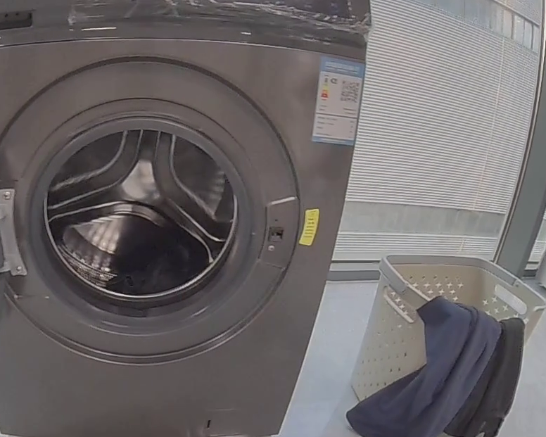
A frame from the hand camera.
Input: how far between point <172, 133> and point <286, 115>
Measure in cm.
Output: Roughly 14.9 centimeters.
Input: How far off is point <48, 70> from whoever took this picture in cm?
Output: Roughly 36.8 centimeters.
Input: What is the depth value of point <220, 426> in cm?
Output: 65.0 centimeters or so.
